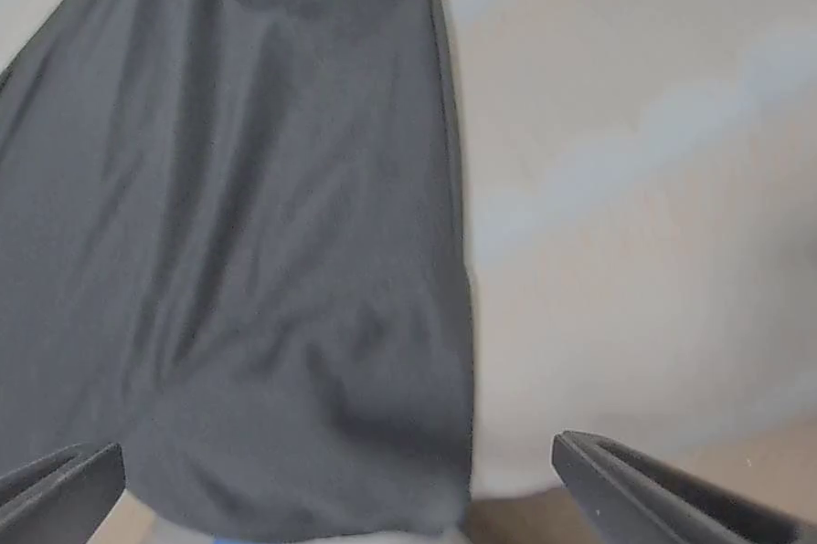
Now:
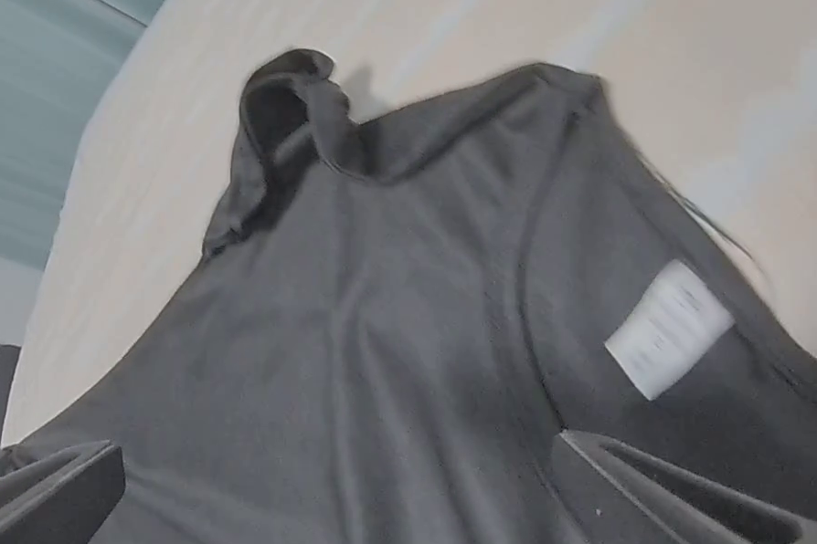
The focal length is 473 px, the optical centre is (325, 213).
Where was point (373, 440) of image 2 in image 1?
out of view
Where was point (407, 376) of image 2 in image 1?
out of view
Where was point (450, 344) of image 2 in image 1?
out of view
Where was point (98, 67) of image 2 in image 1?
out of view
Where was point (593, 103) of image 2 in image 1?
out of view
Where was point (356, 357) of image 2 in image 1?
out of view
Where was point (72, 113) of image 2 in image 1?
out of view
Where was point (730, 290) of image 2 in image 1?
out of view
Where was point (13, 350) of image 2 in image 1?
out of view
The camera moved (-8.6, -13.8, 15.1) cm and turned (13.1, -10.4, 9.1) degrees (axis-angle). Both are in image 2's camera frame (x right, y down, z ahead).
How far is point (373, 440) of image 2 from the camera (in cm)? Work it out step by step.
In image 1: out of view, so can't triangulate
Depth by eye ≈ 16.1 cm
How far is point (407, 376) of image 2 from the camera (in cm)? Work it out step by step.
In image 1: out of view, so can't triangulate
Depth by eye ≈ 16.1 cm
